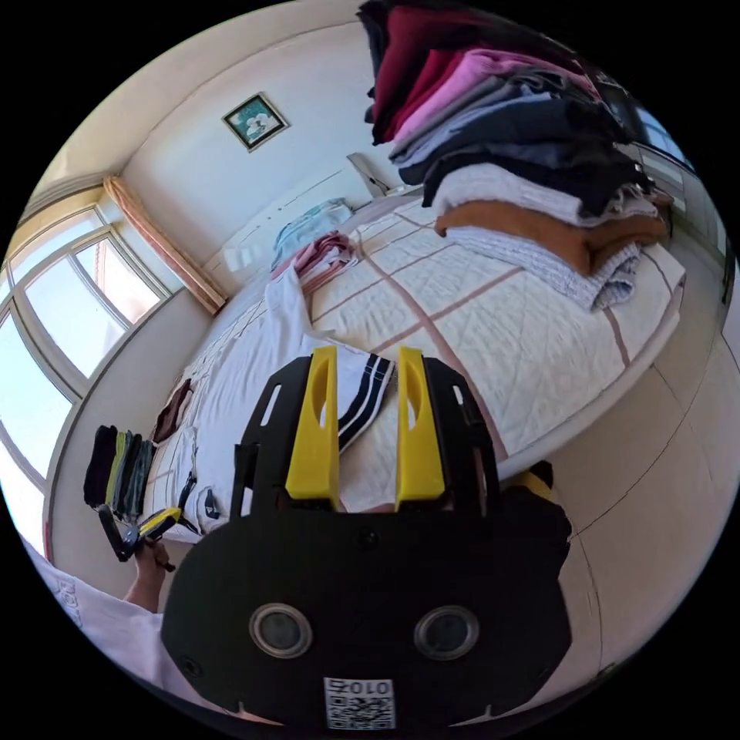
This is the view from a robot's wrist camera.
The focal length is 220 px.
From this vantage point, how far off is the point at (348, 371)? Around 0.338 m.
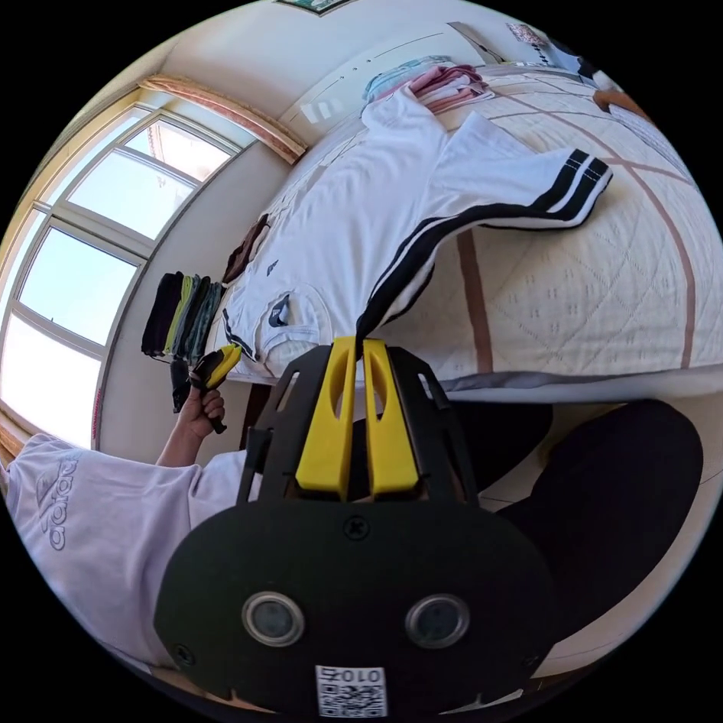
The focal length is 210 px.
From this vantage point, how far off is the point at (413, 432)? Around 0.072 m.
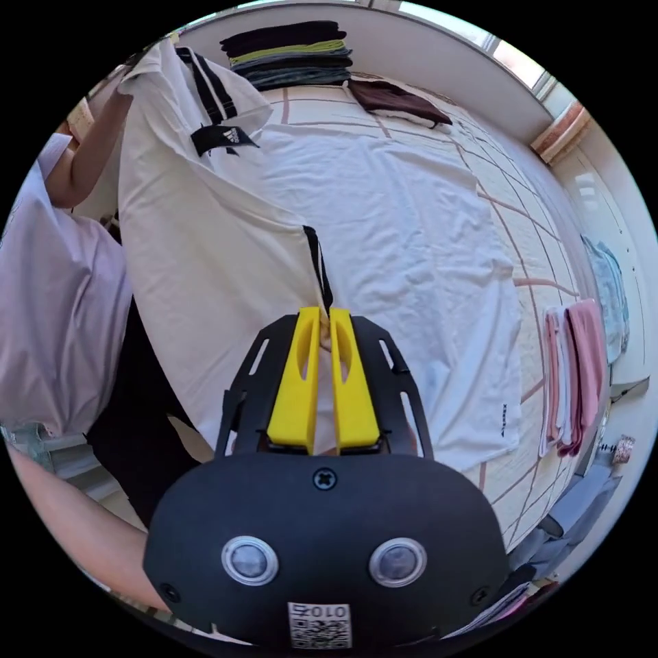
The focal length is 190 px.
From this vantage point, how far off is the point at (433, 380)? Around 0.236 m.
